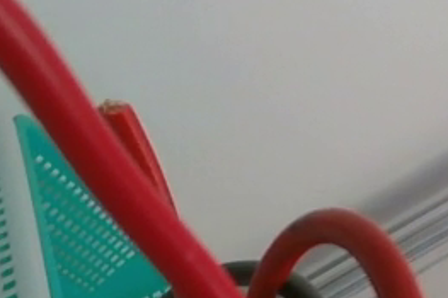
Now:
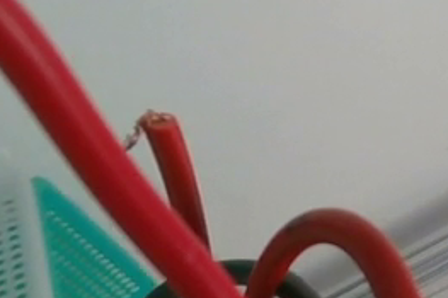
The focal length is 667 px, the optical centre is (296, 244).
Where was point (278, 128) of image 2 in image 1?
[293, 59]
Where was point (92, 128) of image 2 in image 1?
on the gripper
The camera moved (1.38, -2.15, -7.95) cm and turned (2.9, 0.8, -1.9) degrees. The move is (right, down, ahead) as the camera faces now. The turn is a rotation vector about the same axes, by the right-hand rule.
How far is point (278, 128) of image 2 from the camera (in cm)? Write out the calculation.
Match in image 1: (293, 59)
Lens distortion: small
Corrected for the turn = (293, 59) rotated by (-2.9, -0.8, 1.9) degrees = (289, 95)
Shift in y = 95 - 128 = -33 px
Pixels from centre = 95 - 244 = -149 px
Depth = (focal length × move down - pixels from centre × move ahead) / shift = (667 × (-2.15) - (-149) × (-7.95)) / (-33) = (-1434.05 - 1184.55) / (-33) = -2618.6 / (-33) = 79.4 cm
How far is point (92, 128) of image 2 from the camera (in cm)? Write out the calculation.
Match in image 1: it moves with the camera, so can't triangulate
Depth ≈ 6.0 cm
